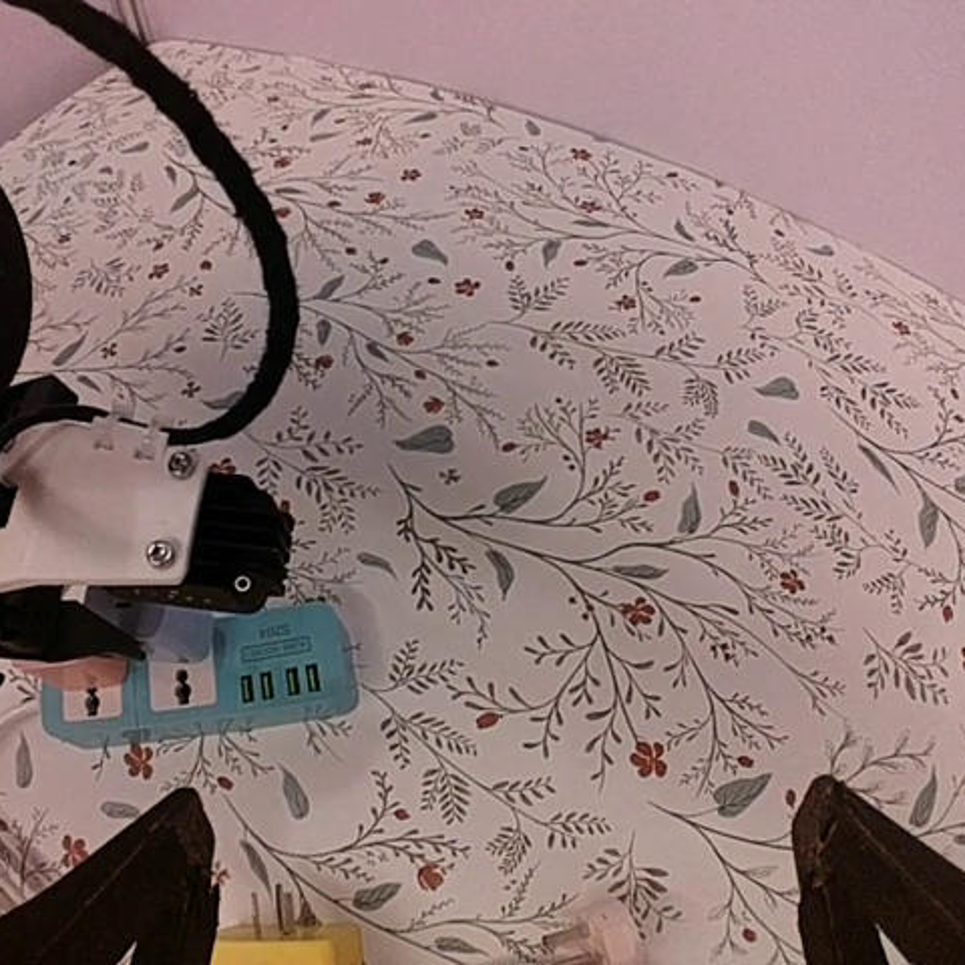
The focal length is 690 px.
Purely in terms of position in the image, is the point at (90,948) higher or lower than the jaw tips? lower
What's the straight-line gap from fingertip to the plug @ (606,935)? 19.6 centimeters
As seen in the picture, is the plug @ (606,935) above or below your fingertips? below
